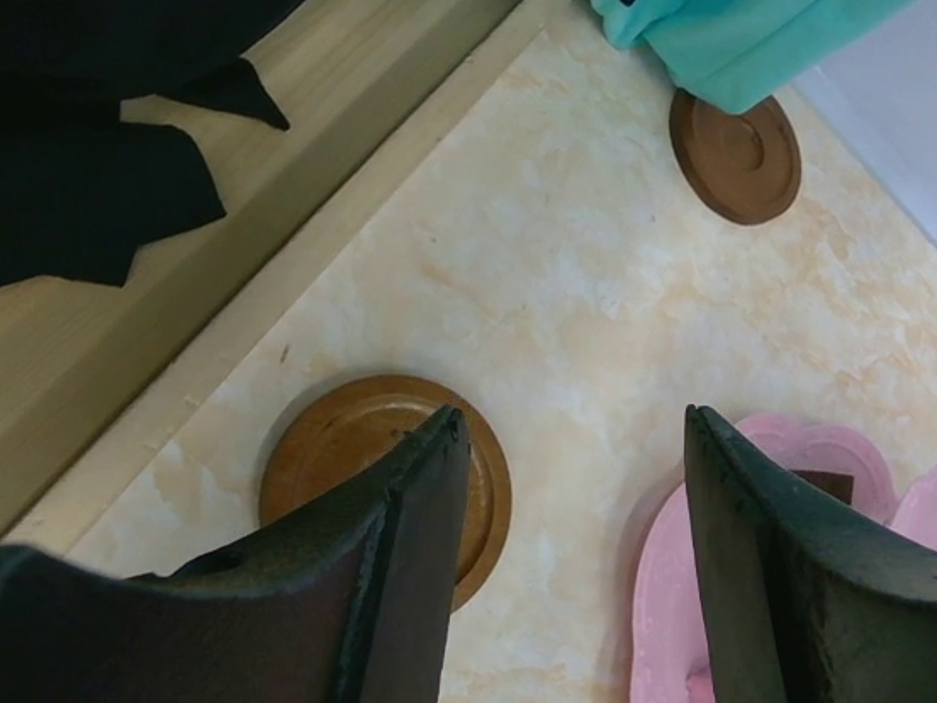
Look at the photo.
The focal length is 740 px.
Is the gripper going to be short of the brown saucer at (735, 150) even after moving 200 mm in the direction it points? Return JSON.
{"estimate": true}
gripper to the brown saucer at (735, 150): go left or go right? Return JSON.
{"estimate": "right"}
